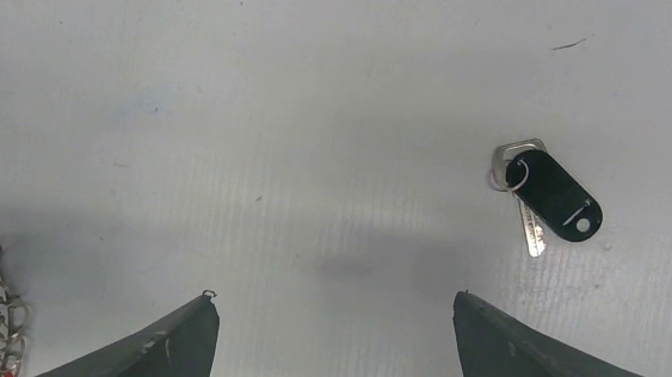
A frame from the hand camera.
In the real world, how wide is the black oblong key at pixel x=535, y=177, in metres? 0.021m
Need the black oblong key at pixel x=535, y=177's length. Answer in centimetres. 4.9cm
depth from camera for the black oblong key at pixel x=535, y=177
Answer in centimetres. 20.6cm
